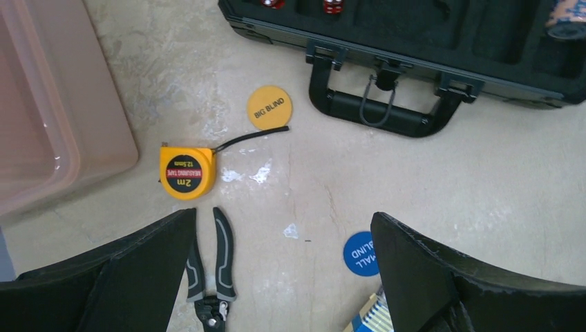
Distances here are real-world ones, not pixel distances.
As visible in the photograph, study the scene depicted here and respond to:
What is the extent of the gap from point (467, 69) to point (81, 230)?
440mm

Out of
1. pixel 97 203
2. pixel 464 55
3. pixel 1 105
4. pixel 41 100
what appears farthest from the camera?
pixel 97 203

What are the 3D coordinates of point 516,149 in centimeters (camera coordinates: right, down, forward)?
(22.6, -1.8, 30.4)

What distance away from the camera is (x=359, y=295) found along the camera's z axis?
1.067 ft

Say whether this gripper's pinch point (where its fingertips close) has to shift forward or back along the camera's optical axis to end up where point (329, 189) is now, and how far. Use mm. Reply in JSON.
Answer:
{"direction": "forward", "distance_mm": 173}

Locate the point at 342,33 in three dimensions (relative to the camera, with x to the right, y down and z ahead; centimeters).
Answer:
(4.0, -11.7, 26.0)

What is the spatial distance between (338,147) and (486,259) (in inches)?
7.70

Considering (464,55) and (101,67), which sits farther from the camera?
(101,67)

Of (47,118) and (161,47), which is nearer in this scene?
(47,118)

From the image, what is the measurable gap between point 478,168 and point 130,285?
1.069 ft

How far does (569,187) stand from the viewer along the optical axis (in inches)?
11.88

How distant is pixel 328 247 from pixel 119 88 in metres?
0.294

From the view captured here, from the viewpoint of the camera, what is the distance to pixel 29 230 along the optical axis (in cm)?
35.3

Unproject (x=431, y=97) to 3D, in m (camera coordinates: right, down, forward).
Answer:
(0.139, -0.071, 0.305)

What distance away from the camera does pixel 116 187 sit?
34.1 cm

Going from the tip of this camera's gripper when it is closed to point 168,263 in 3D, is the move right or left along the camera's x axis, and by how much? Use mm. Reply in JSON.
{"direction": "left", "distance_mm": 43}

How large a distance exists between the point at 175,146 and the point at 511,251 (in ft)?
1.239

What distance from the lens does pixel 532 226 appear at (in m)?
0.307

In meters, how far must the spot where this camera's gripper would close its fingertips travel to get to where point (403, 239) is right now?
0.062

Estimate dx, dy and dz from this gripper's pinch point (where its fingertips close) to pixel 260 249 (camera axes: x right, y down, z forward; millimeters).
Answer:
(-33, 67, 183)

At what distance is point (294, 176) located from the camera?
1.063ft

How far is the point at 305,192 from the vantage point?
1.063 ft

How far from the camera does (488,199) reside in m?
0.309

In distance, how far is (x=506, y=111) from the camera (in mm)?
302

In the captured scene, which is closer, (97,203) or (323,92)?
(323,92)

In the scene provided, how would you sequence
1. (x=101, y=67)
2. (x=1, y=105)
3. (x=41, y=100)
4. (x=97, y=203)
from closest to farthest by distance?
1. (x=1, y=105)
2. (x=41, y=100)
3. (x=101, y=67)
4. (x=97, y=203)

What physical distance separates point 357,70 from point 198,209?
23.0 cm
